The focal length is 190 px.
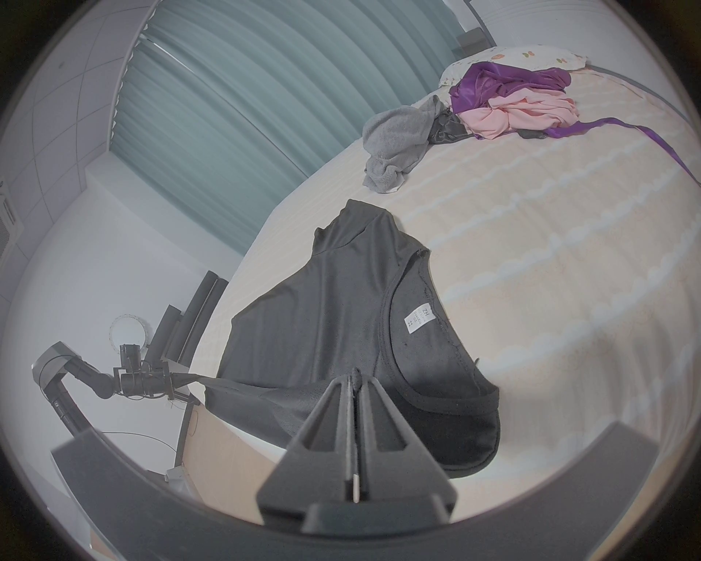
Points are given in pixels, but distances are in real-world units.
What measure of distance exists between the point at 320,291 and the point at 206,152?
6.871 ft

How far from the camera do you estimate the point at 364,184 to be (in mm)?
402

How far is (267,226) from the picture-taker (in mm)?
1166

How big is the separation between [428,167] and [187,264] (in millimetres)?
2753

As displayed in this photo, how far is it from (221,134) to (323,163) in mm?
1005

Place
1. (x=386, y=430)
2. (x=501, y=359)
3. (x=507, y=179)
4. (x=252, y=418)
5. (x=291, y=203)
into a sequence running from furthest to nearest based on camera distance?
(x=291, y=203), (x=252, y=418), (x=507, y=179), (x=501, y=359), (x=386, y=430)

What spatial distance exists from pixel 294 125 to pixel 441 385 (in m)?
1.754

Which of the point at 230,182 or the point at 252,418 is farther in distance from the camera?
the point at 230,182

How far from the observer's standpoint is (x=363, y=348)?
0.204m

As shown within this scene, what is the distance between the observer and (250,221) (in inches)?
79.54

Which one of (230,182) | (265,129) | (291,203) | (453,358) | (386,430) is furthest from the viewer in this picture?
(230,182)

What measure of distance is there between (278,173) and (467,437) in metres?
1.945

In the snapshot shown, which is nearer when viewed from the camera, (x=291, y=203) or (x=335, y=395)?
(x=335, y=395)

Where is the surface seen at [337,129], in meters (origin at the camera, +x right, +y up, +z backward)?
(-0.097, 1.151, -1.210)

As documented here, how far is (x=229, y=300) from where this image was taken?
79.5cm

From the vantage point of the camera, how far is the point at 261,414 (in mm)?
237

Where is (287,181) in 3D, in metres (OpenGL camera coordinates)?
(-0.574, 0.920, -1.586)

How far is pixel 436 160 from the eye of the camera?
0.319 metres

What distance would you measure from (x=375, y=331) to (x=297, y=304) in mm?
189

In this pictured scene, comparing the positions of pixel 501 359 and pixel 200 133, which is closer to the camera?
pixel 501 359

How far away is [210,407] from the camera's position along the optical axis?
359mm

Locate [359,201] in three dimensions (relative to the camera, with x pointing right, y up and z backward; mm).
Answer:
(24, 188, -428)

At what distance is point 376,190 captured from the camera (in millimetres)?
379
